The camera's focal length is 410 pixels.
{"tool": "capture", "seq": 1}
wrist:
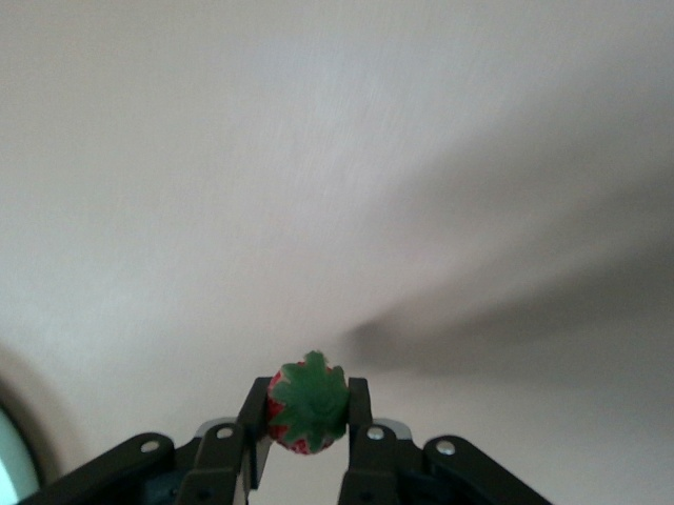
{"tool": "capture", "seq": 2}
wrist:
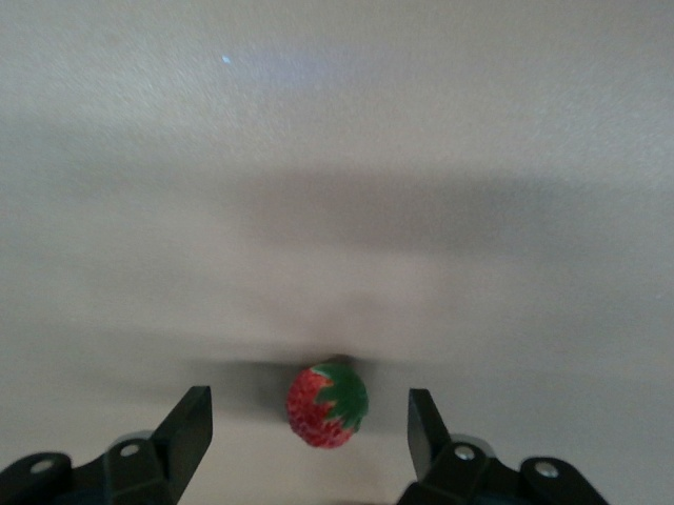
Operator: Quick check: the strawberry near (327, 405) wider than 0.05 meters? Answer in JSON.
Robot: {"answer": false}
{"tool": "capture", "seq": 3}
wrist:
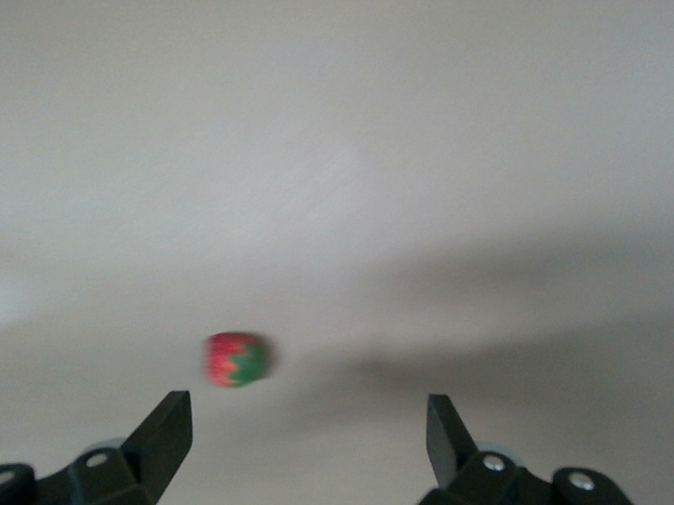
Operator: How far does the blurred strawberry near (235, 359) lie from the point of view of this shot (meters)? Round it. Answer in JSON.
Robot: {"answer_m": 0.26}
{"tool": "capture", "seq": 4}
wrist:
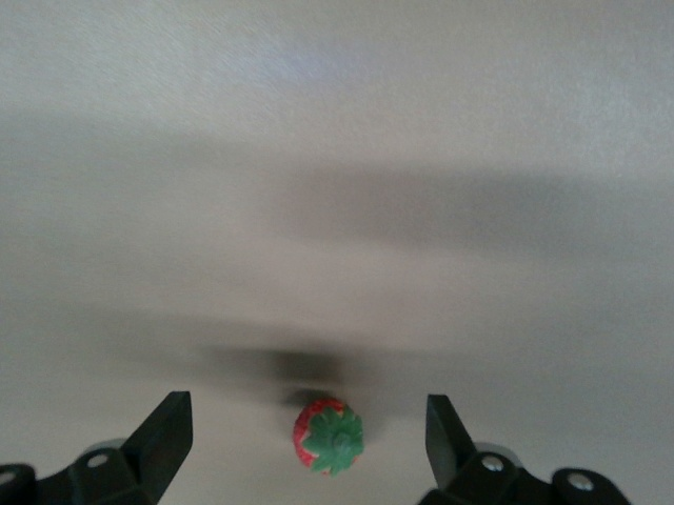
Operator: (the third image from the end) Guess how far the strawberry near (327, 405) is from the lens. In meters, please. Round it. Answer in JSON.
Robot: {"answer_m": 0.15}
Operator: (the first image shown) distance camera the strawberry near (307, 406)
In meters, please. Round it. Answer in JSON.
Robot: {"answer_m": 0.14}
